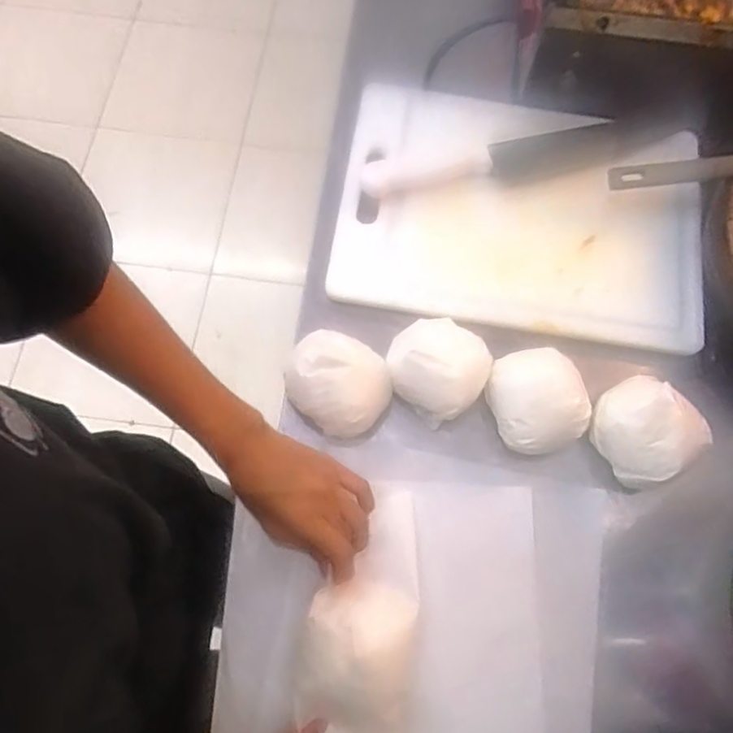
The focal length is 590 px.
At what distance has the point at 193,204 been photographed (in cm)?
162.6

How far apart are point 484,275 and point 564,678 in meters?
0.336

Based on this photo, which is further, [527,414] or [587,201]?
[587,201]

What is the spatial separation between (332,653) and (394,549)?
92mm

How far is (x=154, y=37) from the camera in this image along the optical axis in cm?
156.4

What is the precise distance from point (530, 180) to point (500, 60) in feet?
0.409

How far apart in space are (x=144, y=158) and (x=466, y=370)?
4.686 feet

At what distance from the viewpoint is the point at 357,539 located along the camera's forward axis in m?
0.449

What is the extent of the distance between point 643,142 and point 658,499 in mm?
339

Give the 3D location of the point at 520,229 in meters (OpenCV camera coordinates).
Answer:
(0.145, -0.129, 0.557)

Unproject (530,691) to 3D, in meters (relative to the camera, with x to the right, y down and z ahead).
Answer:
(0.122, 0.243, 0.441)

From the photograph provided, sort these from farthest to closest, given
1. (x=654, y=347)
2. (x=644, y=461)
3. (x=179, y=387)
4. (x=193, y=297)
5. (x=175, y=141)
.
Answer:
1. (x=175, y=141)
2. (x=193, y=297)
3. (x=654, y=347)
4. (x=644, y=461)
5. (x=179, y=387)

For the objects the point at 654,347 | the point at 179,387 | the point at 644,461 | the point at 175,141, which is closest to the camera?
the point at 179,387

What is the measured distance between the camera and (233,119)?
1.620 metres

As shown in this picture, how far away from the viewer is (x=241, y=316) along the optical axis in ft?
4.684

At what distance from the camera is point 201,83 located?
1600 mm

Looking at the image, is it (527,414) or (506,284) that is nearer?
(527,414)

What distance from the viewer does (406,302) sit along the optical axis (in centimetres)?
53.7

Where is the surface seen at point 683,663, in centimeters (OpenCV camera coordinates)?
(26.3, 24.6, 48.9)

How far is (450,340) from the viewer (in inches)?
19.35

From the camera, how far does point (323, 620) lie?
42.8cm

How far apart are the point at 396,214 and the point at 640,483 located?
0.319 metres

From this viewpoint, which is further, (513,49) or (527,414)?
(513,49)
